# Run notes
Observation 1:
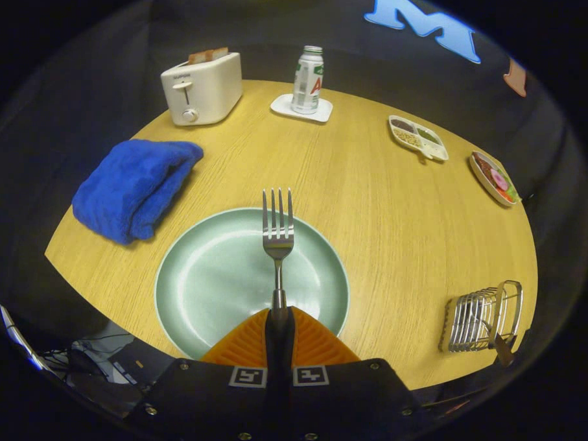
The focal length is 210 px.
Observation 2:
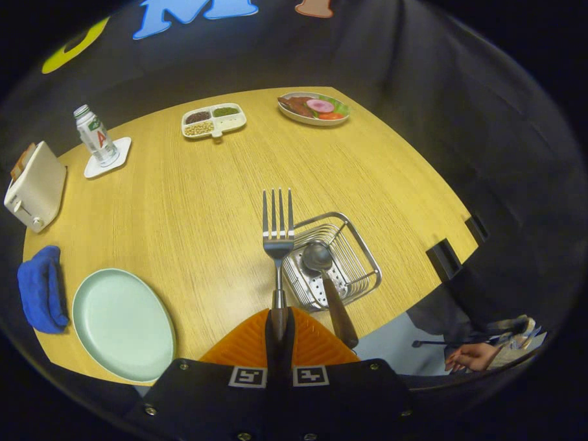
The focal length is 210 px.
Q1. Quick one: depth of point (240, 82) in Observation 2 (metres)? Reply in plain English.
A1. I'd estimate 0.56m.

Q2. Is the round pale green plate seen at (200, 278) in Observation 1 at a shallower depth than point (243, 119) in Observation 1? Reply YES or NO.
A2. YES.

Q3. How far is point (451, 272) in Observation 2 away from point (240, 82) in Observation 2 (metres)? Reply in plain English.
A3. 0.82m or so.

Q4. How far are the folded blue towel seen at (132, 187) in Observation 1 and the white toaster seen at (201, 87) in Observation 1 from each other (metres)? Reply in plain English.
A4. Somewhere around 0.23m.

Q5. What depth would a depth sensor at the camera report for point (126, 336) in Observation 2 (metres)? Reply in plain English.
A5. Roughly 0.18m from the viewpoint.

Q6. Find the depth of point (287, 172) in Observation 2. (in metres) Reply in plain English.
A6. The camera is 0.39m from point (287, 172) in Observation 2.

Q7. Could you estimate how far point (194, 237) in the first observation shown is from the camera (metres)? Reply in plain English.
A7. It's about 0.21m away.

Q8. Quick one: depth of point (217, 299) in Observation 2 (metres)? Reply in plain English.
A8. About 0.25m from the camera.

